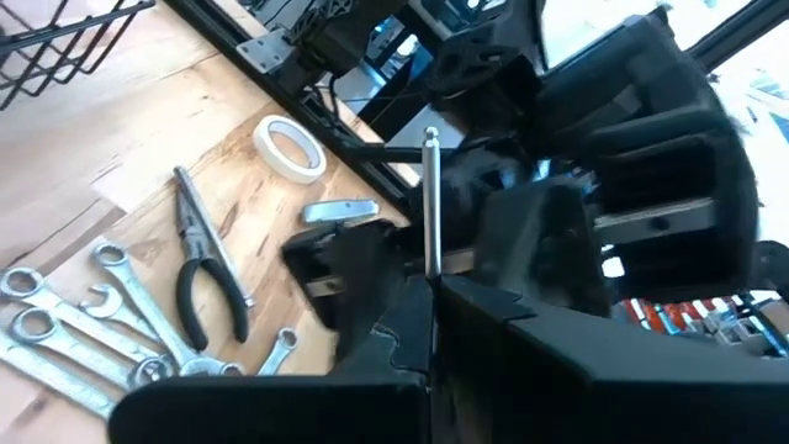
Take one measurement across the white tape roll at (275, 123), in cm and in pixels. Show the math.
True span ≈ 9.9 cm
Opposite edges: (262, 121), (318, 177)
Span in pixels = sqrt((318 - 262)^2 + (177 - 121)^2) = 79 px
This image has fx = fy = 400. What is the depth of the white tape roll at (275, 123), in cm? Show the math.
Distance = focal length * true span / span in pixels = 400 * 9.9 / 79 = 50.1 cm
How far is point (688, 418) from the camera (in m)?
0.04
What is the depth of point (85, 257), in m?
0.28
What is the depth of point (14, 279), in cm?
24.3
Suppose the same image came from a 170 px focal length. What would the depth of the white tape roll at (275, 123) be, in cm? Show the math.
Distance = focal length * true span / span in pixels = 170 * 9.9 / 79 = 21.3 cm
